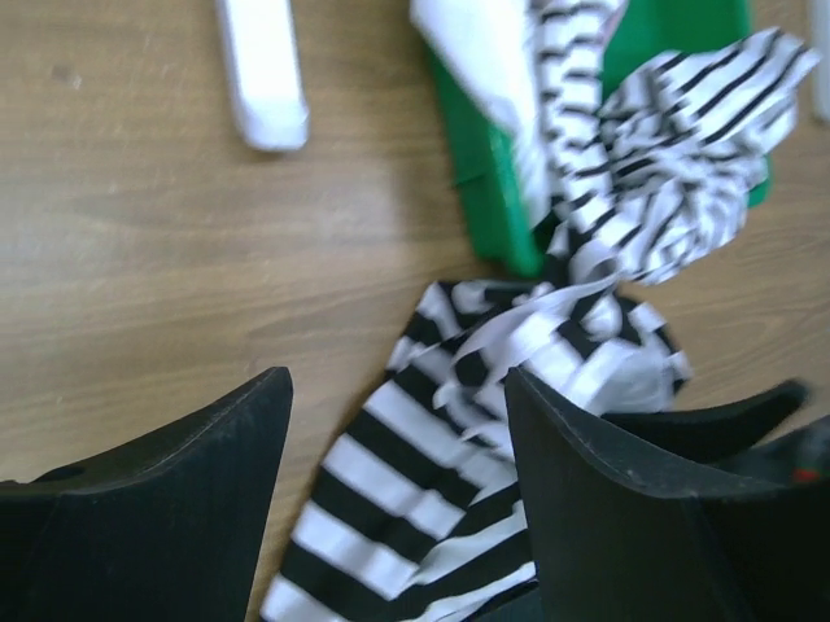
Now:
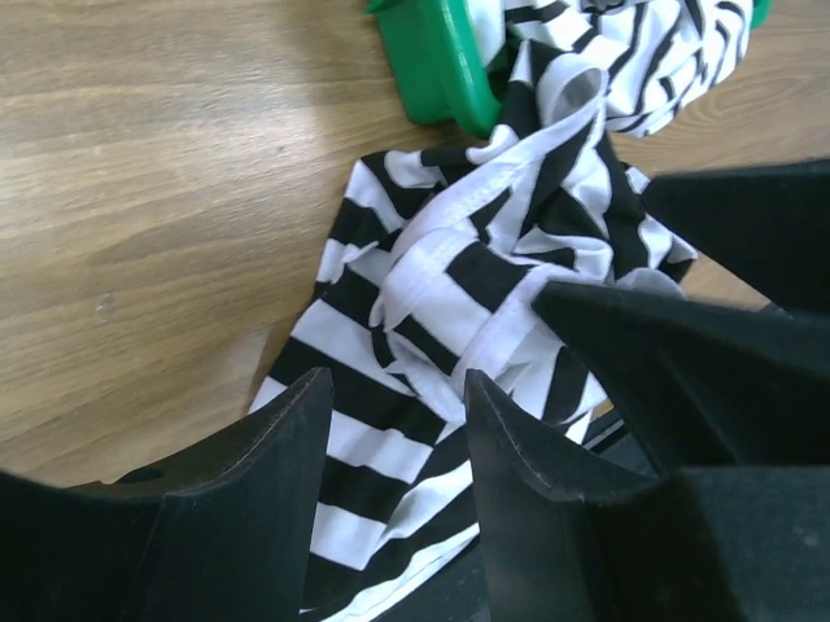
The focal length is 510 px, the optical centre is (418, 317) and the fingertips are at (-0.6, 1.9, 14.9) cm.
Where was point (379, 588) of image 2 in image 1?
out of view
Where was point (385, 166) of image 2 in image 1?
[453, 294]
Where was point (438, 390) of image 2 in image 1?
[474, 461]
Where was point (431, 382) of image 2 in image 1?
[471, 454]
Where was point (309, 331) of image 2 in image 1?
[378, 405]
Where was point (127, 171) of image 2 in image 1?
[281, 278]
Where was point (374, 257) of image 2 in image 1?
[434, 355]
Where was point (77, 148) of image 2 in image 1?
[254, 261]
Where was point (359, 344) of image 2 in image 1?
[420, 418]
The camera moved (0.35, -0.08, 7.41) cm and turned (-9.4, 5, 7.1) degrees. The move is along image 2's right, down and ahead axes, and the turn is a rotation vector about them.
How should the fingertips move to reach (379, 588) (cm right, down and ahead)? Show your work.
Same point in image 1: out of view, so can't triangulate
Estimated depth ≈ 23.5 cm
Right of the camera ≈ -1.8 cm
Down from the camera ≈ 12.7 cm
From the fingertips = (right, down, depth) - fingertips = (-1.8, 12.7, 23.5) - (-0.6, 1.9, 14.9) = (-1.2, 10.8, 8.6) cm
Between the fingers? no
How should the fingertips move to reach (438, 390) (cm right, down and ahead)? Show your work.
Same point in image 1: (474, 461)
Lens distortion: small
With the camera's turn undone = (474, 461) rotated by (9.4, -5, -7.1) degrees = (440, 368)
Shift in y = 368 - 390 = -22 px
Pixels from centre = 368 - 317 = 51 px
Depth = (focal length · move down - pixels from centre · move ahead) / shift = (510 · (-0.08) - 51 · 7.41) / (-22) = (-40.8 - 377.91) / (-22) = -418.71 / (-22) = 19.0 cm
Right of the camera = (x - centre x) · depth / focal length = (438 - 418) · 19.0 / 510 = 0.7 cm
Down from the camera = (y - centre y) · depth / focal length = (390 - 317) · 19.0 / 510 = 2.7 cm
From the fingertips = (right, down, depth) - fingertips = (0.7, 2.7, 19.0) - (-0.6, 1.9, 14.9) = (1.3, 0.8, 4.1) cm
Between the fingers? no
